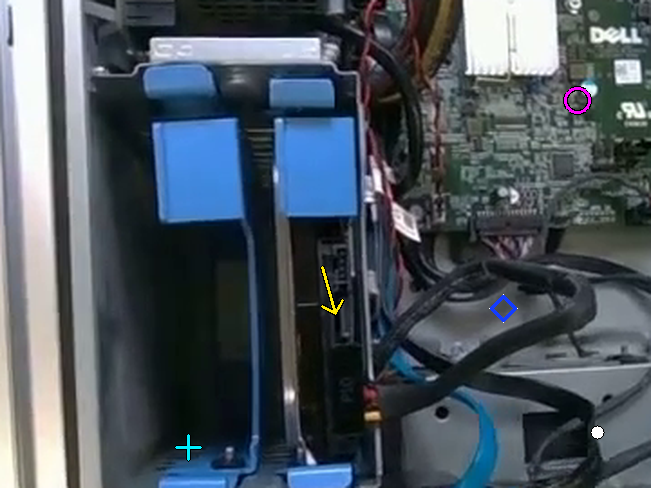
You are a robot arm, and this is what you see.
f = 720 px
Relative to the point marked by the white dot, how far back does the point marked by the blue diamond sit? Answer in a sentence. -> The point marked by the blue diamond is farther from the camera than the point marked by the white dot by 9.5 centimetres.
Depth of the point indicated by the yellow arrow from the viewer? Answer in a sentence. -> Along the camera's viewing axis, the point indicated by the yellow arrow is 19.0 centimetres out.
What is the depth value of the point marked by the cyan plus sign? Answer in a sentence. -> The point marked by the cyan plus sign is at a depth of 26.5 centimetres.
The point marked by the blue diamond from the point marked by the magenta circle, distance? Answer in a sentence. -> The distance from the point marked by the blue diamond to the point marked by the magenta circle is 10.5 centimetres.
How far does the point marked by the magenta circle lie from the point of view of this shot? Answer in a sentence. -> The depth of the point marked by the magenta circle is 34.0 centimetres.
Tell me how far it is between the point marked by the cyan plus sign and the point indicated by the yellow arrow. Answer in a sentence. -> The point marked by the cyan plus sign and the point indicated by the yellow arrow are 10.8 centimetres apart.
